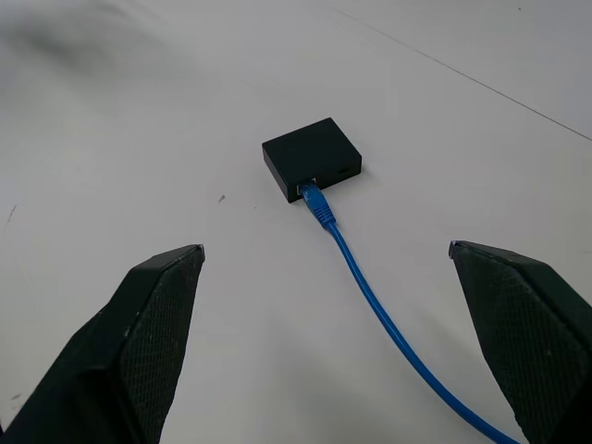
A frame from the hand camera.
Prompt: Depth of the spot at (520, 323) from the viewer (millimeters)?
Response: about 71 millimeters

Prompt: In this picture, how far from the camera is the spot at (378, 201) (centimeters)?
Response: about 22.2 centimeters

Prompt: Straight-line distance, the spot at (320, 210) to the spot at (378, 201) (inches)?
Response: about 1.5 inches

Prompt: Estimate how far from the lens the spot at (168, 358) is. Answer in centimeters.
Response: about 7.4 centimeters

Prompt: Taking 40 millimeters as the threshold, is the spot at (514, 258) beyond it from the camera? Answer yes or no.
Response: yes

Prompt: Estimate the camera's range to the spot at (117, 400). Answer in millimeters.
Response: about 57 millimeters

